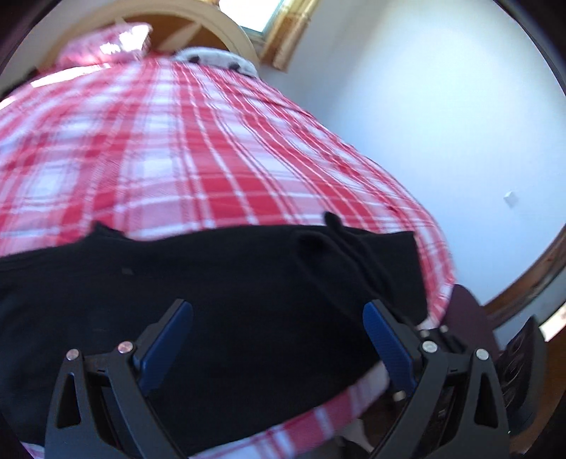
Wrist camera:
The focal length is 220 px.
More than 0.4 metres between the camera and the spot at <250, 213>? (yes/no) no
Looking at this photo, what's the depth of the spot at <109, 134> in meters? From the viewpoint of this photo, the spot at <109, 134> is 0.230 metres away.
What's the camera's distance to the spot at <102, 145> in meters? The depth of the spot at <102, 145> is 0.210 metres.
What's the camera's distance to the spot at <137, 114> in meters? The z-distance from the camera to the spot at <137, 114> is 0.294 metres.
